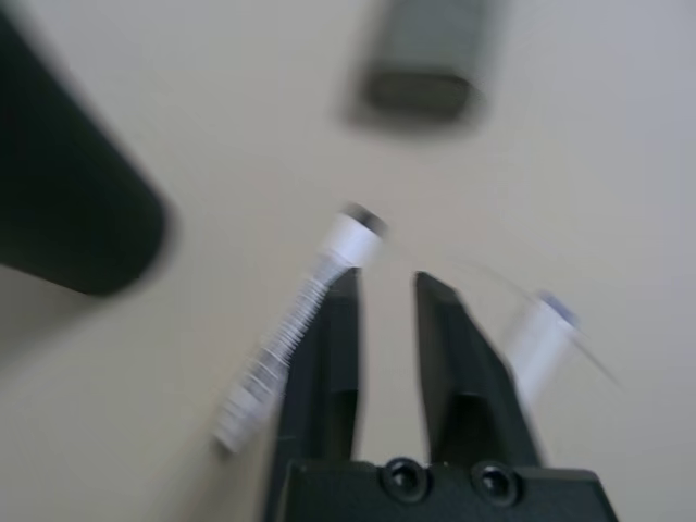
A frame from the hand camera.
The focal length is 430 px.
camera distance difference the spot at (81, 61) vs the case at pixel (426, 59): 0.068 metres
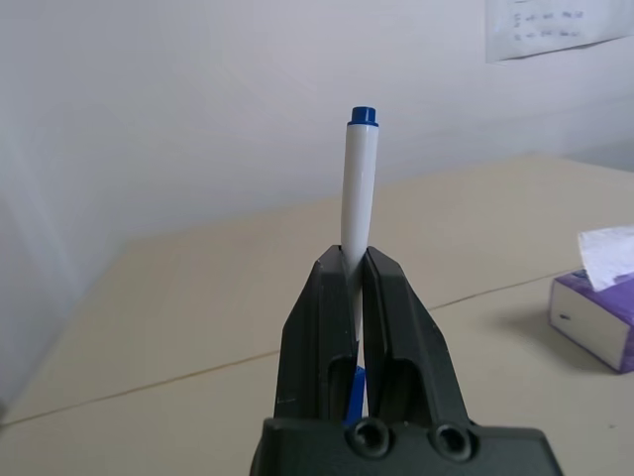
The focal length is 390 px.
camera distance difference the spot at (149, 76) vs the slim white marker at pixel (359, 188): 0.798 metres
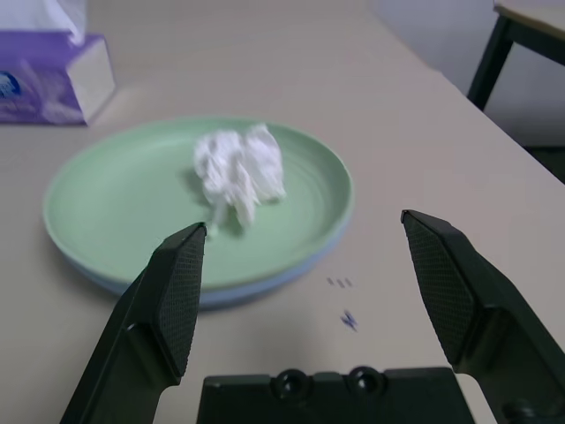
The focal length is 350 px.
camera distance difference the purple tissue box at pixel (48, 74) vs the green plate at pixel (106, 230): 0.087 metres
